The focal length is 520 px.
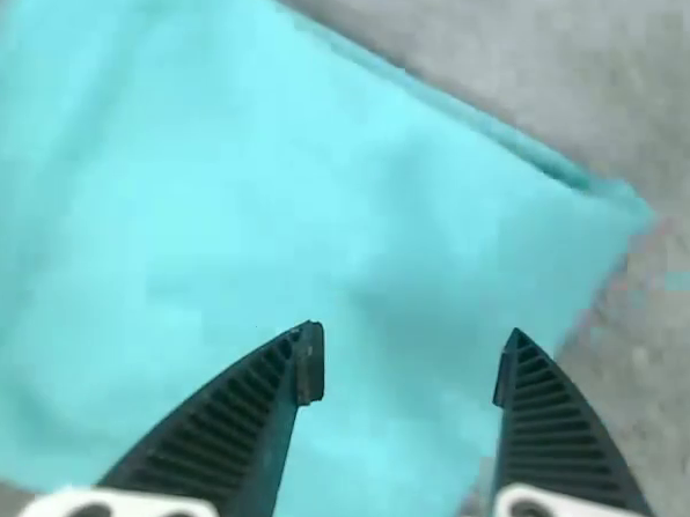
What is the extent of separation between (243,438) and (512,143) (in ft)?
0.369

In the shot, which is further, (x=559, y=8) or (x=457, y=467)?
(x=457, y=467)

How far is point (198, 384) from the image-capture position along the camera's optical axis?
0.546ft

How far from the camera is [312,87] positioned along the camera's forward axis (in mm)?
150

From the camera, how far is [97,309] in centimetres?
16.1

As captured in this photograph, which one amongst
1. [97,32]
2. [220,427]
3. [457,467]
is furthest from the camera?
[457,467]

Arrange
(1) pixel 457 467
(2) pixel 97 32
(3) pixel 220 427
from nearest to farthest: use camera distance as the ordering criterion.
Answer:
(3) pixel 220 427, (2) pixel 97 32, (1) pixel 457 467

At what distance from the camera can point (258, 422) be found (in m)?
0.096

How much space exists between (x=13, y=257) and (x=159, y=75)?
6.9 cm

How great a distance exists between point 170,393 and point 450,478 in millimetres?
95

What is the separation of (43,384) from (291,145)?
10.6 centimetres

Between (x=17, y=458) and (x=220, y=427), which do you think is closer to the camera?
(x=220, y=427)

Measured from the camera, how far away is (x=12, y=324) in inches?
6.34

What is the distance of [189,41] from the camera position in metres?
0.147

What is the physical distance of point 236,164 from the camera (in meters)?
0.153

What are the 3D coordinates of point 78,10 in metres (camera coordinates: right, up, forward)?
(-0.073, 0.068, 0.145)

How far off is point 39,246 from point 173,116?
0.182 feet

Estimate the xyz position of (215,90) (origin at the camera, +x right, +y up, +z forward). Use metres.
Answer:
(-0.037, 0.048, 0.150)

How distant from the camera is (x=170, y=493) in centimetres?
7.9

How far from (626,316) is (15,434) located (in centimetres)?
19.7

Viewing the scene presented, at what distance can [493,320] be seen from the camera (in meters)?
0.164

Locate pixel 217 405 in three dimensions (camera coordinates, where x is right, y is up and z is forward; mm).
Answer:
(-24, -27, 99)
